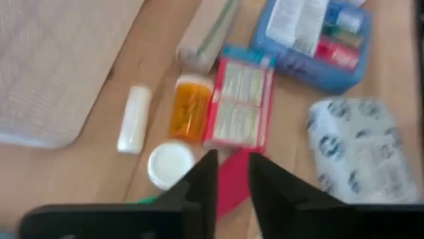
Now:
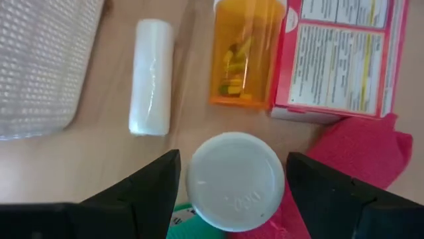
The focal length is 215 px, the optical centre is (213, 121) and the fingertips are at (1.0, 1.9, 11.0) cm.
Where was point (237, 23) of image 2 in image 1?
[187, 95]
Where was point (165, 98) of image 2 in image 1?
[142, 131]
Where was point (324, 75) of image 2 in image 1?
[231, 125]
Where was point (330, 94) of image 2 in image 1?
[234, 135]
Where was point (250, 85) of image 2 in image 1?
[192, 128]
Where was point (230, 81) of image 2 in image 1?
[181, 125]
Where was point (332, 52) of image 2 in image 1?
[235, 114]
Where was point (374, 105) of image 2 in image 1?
[256, 142]
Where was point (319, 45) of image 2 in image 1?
[229, 110]
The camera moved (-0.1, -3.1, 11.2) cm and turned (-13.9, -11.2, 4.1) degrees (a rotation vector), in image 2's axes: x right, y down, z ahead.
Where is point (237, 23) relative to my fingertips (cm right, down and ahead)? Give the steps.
In image 1: (187, 95)
Lens distortion: small
Without the rotation = (187, 95) rotated by (13.9, 11.2, -4.1) degrees = (225, 40)
Shift in y = 40 − 23 = 17 px
Pixels from centre = 40 − 121 = -81 px
Depth = (focal length × move down − pixels from centre × move ahead) / shift = (215 × (-3.1) − (-81) × 11.2) / 17 = (-666.5 − (-907.2)) / 17 = 240.7 / 17 = 14.2 cm
Right of the camera = (x − centre x) × depth / focal length = (237 − 213) × 14.2 / 215 = 1.6 cm
Down from the camera = (y − centre y) × depth / focal length = (23 − 121) × 14.2 / 215 = -6.5 cm
From the fingertips = (right, down, depth) − fingertips = (1.6, -6.5, 14.2) − (1.0, 1.9, 11.0) = (0.6, -8.4, 3.2) cm
If I closed now, would that point be between the fingertips? no
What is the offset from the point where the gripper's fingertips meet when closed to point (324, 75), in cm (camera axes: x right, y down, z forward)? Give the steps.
In image 1: (231, 125)
Lens distortion: small
Without the rotation = (231, 125) rotated by (13.9, 11.2, -4.1) degrees = (274, 68)
Shift in x = 274 − 324 = -50 px
Pixels from centre = 274 − 213 = 61 px
Depth = (focal length × move right − pixels from centre × move ahead) / shift = (215 × (-0.1) − 61 × 11.2) / (-50) = (-21.5 − 683.2) / (-50) = -704.7 / (-50) = 14.1 cm
Right of the camera = (x − centre x) × depth / focal length = (324 − 213) × 14.1 / 215 = 7.3 cm
Down from the camera = (y − centre y) × depth / focal length = (75 − 121) × 14.1 / 215 = -3.0 cm
From the fingertips = (right, down, depth) − fingertips = (7.3, -3.0, 14.1) − (1.0, 1.9, 11.0) = (6.3, -4.9, 3.1) cm
If I closed now, would that point be between the fingertips? no
